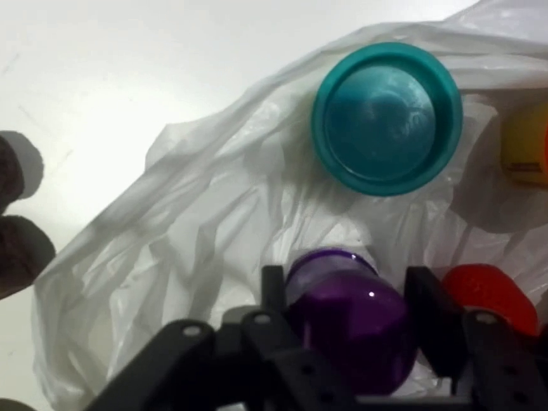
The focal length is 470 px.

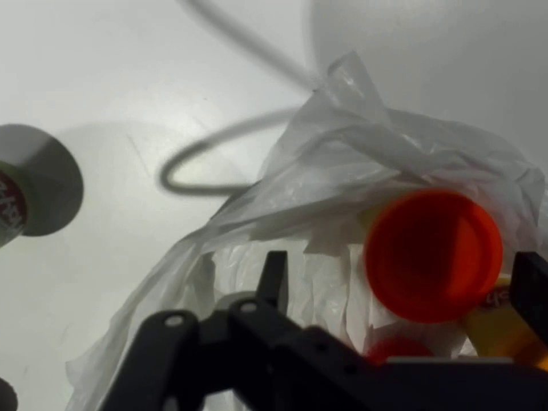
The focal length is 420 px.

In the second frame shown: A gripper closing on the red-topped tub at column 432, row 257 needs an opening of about 5.2 cm.
